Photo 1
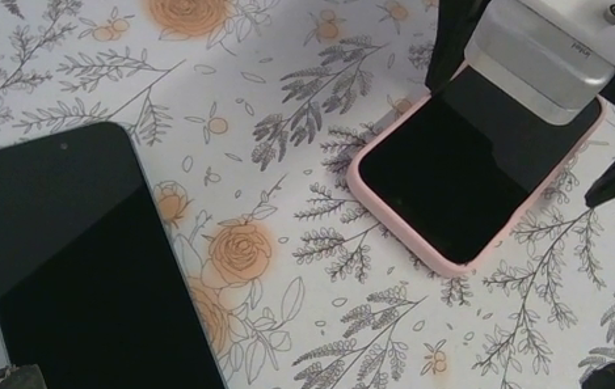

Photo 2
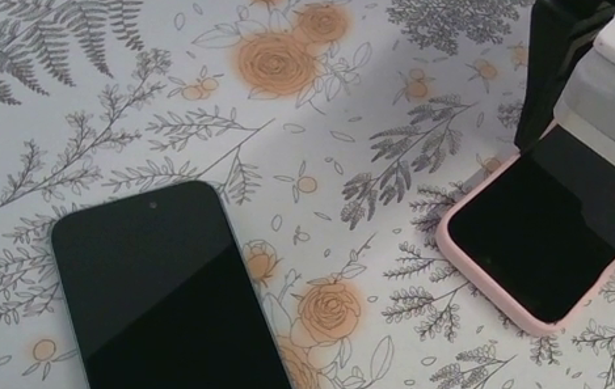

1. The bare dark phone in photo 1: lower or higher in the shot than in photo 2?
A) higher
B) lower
A
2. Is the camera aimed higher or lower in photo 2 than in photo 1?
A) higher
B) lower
A
